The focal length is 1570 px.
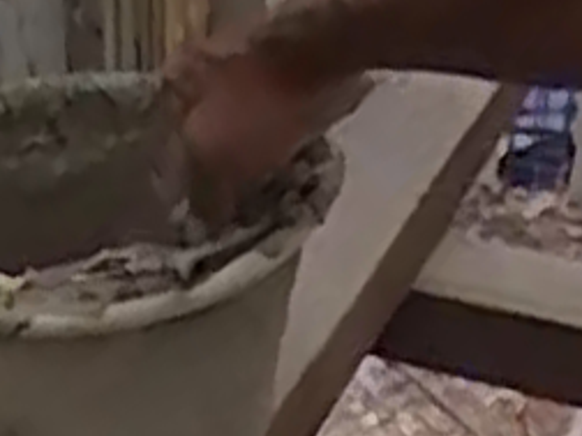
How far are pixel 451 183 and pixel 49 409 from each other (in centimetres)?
66.4

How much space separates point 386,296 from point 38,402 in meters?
0.504

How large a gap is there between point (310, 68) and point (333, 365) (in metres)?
0.426

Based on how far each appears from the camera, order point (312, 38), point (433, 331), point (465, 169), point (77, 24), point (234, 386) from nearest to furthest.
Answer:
point (312, 38), point (234, 386), point (433, 331), point (465, 169), point (77, 24)

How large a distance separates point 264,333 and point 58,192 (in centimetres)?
16.2

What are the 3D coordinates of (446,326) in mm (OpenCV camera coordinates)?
(125, 88, 1293)

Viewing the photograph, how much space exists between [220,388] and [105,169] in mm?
198

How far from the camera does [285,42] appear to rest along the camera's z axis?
0.763 metres

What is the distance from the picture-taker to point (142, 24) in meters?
2.002

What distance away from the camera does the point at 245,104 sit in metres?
0.786

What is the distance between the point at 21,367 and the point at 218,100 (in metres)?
0.172

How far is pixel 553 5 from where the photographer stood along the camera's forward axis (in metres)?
0.622

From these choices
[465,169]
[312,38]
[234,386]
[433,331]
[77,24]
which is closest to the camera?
[312,38]

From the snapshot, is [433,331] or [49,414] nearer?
[49,414]

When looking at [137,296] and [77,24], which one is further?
[77,24]

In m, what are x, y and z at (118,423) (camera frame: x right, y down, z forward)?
(-0.092, 0.111, 0.840)

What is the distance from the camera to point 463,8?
636 millimetres

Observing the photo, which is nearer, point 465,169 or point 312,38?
point 312,38

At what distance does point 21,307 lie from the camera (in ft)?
2.393

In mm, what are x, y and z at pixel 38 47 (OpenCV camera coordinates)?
(-301, -205, 1858)

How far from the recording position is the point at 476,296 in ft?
4.340

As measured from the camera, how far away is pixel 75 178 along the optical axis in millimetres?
993

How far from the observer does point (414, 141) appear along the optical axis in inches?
53.57
